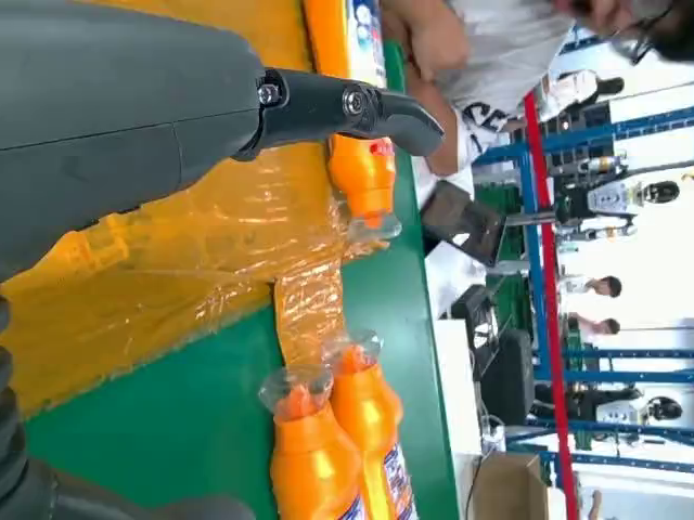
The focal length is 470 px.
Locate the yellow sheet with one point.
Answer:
(181,261)

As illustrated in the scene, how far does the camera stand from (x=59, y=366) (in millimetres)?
237

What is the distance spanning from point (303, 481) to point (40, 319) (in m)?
0.21

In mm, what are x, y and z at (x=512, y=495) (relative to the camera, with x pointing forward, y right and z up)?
(888, 312, -447)

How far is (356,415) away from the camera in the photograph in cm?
41.3

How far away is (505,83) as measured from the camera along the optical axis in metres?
0.81

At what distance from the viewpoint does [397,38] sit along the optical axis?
765 mm

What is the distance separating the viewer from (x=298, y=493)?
1.115 ft

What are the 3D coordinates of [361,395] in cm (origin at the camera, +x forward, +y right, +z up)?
(42.0, 1.3, -12.3)

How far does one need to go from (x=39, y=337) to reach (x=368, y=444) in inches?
10.95

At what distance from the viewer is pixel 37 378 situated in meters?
0.23

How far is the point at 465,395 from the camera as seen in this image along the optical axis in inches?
32.42

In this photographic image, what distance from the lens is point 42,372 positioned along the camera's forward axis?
0.751 ft

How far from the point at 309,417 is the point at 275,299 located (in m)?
0.10
